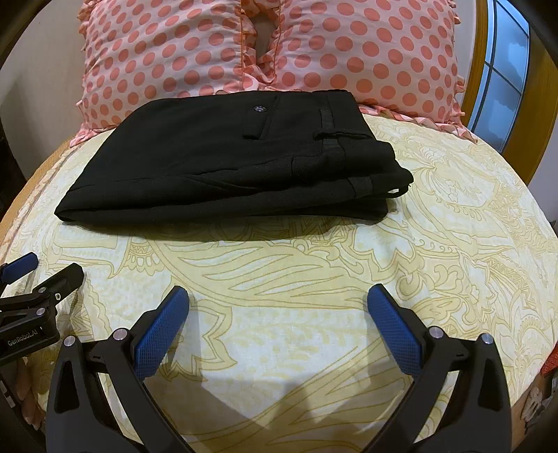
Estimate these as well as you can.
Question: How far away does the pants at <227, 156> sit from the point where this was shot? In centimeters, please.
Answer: Looks like 16.4 centimeters.

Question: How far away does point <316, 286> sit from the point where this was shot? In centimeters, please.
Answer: Looks like 11.9 centimeters.

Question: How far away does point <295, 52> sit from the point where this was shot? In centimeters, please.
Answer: Looks like 28.1 centimeters.

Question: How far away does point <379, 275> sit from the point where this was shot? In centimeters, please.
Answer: Looks like 12.2 centimeters.

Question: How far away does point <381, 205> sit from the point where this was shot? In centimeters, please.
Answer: Looks like 14.4 centimeters.

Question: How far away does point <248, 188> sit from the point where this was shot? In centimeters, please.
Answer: Looks like 12.6 centimeters.

